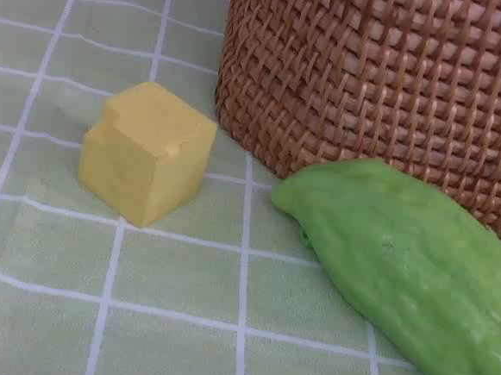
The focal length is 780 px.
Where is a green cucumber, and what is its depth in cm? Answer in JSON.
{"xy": [424, 270], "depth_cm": 26.2}
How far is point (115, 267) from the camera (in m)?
0.282
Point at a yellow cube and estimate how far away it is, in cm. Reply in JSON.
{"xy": [148, 140], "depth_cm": 27.8}
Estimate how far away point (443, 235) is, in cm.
26.5
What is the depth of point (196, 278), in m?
0.287
